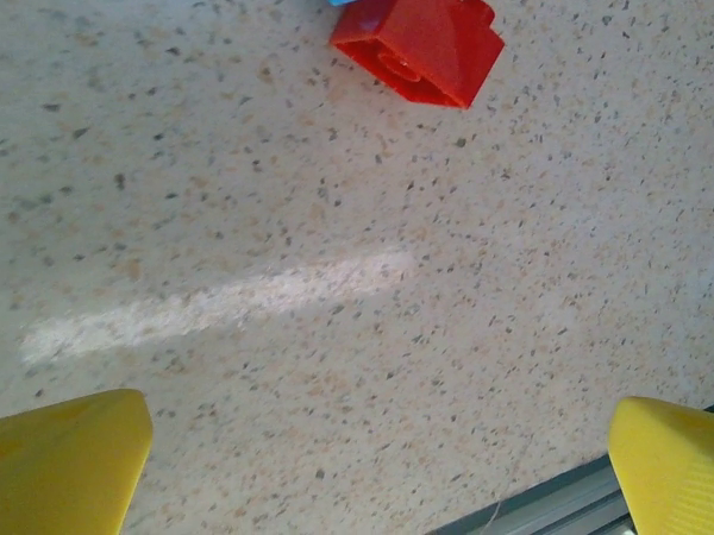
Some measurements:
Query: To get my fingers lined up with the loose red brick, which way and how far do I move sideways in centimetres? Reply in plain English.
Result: It comes to 0.9 centimeters right.
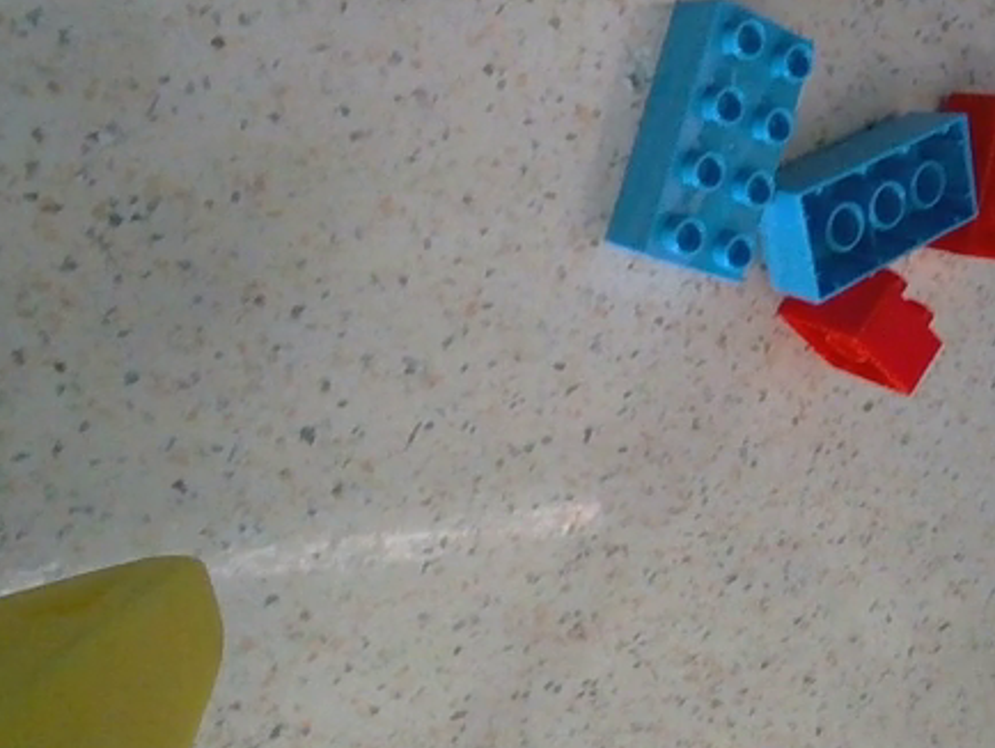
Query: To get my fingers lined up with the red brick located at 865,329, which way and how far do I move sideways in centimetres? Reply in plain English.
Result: It comes to 6.8 centimeters right.
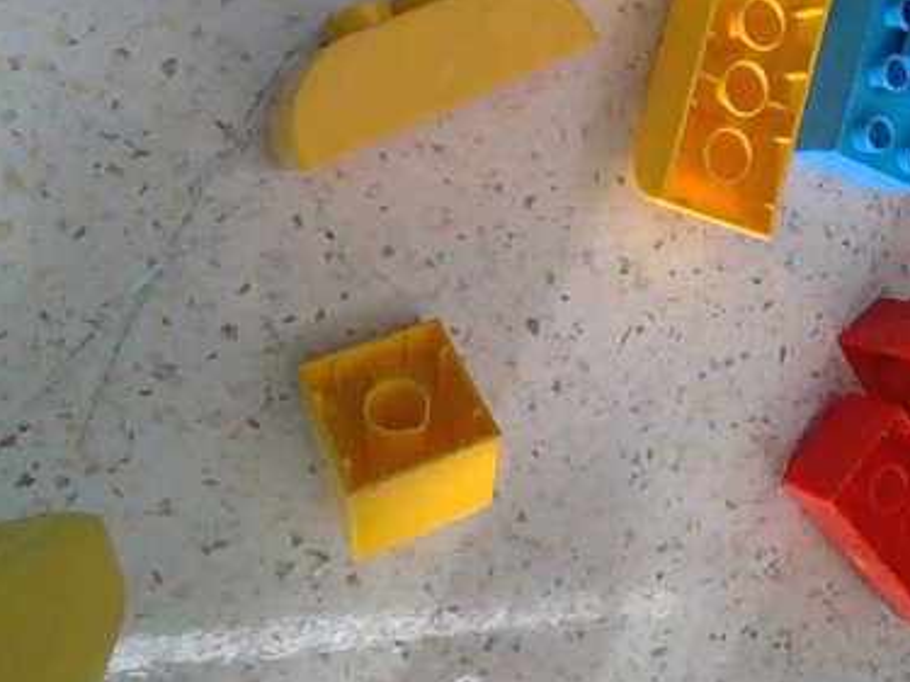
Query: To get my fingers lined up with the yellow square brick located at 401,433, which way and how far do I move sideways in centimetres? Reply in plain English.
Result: It comes to 3.5 centimeters left.
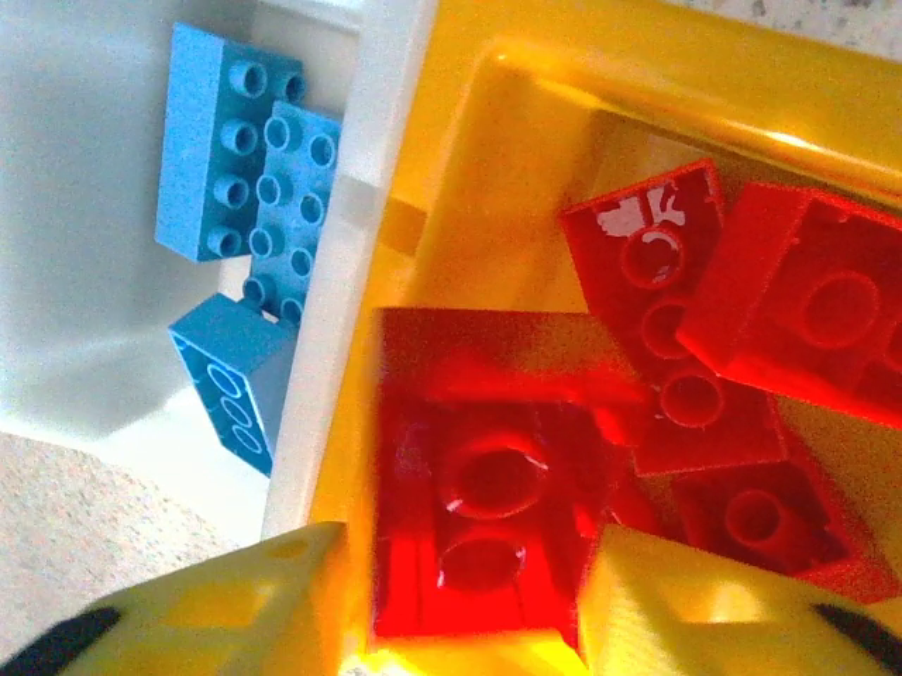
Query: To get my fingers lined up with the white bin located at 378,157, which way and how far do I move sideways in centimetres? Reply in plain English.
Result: It comes to 1.2 centimeters left.
